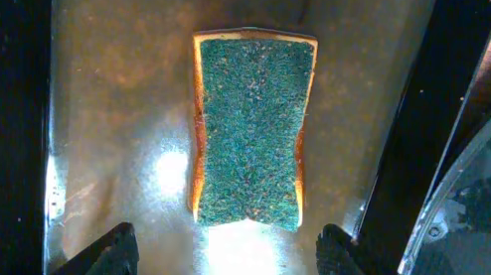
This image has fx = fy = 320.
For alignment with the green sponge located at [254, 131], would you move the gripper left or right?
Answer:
My answer: right.
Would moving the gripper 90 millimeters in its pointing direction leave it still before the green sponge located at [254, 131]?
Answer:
no
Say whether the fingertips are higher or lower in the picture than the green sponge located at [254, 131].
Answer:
In the picture, the fingertips appear lower than the green sponge located at [254, 131].
